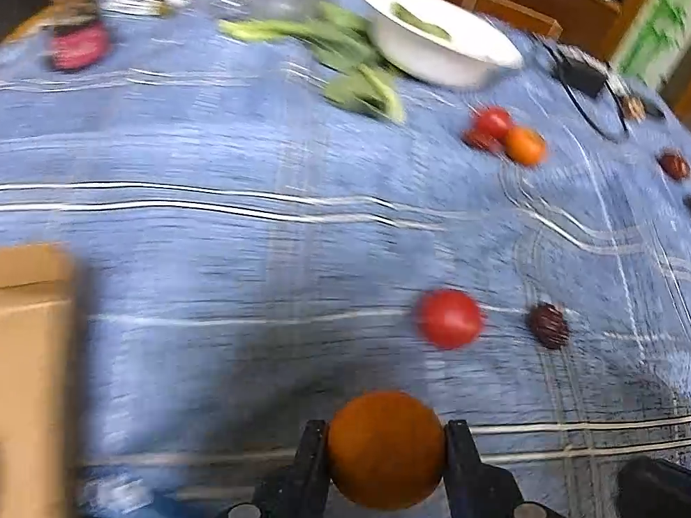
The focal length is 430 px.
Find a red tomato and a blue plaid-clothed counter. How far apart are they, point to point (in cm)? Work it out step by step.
Red tomato: at (449, 317), depth ≈ 19.7 cm
Blue plaid-clothed counter: at (248, 240), depth ≈ 21.7 cm
Offset across the image ≈ 11.0 cm
Depth offset = 21.7 - 19.7 = 2.0 cm
Total distance = √(offset across the image² + depth offset²) = √(11.0² + 2.0²) = 11.2 cm
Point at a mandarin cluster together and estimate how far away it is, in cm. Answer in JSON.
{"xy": [526, 146], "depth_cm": 30.1}
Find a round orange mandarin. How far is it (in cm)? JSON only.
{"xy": [387, 449], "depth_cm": 10.5}
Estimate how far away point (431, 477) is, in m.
0.106
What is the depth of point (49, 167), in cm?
20.5
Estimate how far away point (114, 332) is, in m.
0.174
